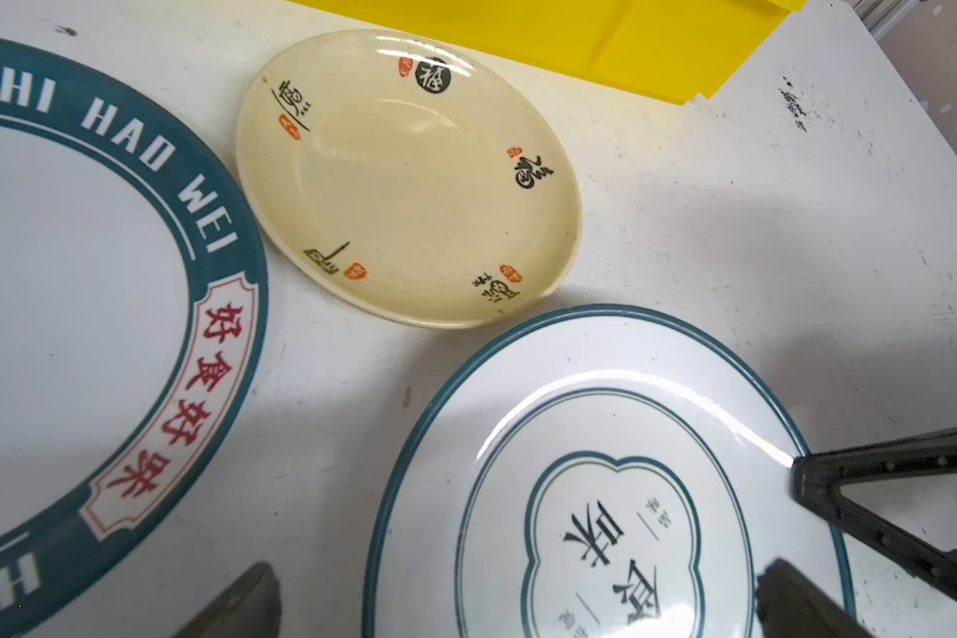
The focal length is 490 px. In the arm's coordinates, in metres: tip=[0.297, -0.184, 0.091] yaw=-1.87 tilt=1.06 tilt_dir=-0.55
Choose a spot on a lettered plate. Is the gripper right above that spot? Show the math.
Lettered plate: at (406, 175)
Spot straight below the gripper: (423, 602)
Gap right in the image ~ -0.021 m
Gap up in the image ~ 0.163 m
Image right, in the arm's axes = (cos(yaw), sin(yaw)) = (cos(-1.87), sin(-1.87)) = (-0.295, -0.956)
Image up, in the arm's axes = (-sin(yaw), cos(yaw)) = (0.956, -0.295)
Move = gap right * image right + gap up * image up = -0.021 * (-0.295, -0.956) + 0.163 * (0.956, -0.295) = (0.162, -0.028) m
Target = tip + move = (0.297, -0.184) + (0.162, -0.028) = (0.459, -0.212) m
Distance to move = sqrt(0.162**2 + (-0.028)**2) = 0.164 m
Lined up (within 0.02 m)? 0.164 >= 0.02, so no
